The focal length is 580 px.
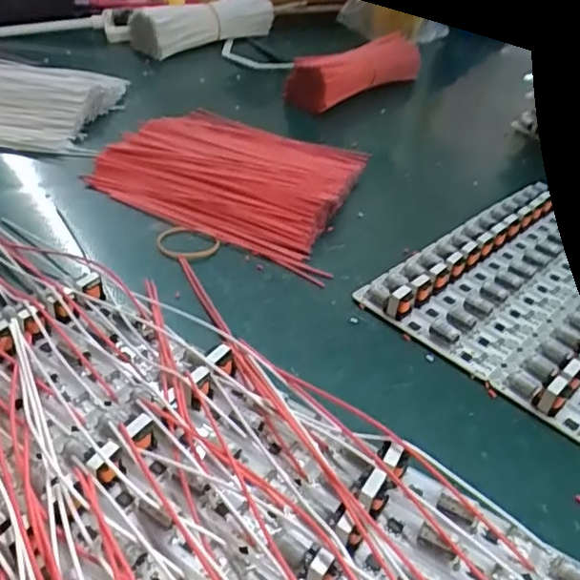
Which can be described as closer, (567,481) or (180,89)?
(567,481)

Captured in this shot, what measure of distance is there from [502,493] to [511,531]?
0.64 inches

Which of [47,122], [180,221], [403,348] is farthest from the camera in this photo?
[47,122]

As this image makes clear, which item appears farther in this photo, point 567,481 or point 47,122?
point 47,122

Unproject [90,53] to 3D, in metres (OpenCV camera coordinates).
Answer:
(-0.190, -0.224, 0.551)

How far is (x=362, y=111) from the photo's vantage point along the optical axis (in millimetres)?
523

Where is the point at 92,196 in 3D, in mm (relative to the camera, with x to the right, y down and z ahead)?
(-117, -55, 344)

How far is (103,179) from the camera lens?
0.348 meters

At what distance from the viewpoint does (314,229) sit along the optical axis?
32.1 centimetres

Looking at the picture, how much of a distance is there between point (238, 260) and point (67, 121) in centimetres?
18.2

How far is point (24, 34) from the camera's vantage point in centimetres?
54.9

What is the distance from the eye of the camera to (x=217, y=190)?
0.341m

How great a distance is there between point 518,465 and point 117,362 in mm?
158

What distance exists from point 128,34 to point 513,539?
0.523 meters

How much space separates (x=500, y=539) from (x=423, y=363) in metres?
0.083

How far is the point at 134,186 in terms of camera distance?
0.347m

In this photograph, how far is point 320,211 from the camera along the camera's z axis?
0.325 metres

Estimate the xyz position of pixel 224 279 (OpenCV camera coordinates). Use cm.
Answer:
(-3.3, -0.5, 29.1)

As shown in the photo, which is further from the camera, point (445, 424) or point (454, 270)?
point (454, 270)

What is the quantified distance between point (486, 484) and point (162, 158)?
0.847 feet

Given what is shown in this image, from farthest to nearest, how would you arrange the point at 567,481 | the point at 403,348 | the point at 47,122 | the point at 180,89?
the point at 180,89 → the point at 47,122 → the point at 403,348 → the point at 567,481

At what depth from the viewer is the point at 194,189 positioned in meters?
0.346

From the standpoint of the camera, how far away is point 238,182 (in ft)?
1.143
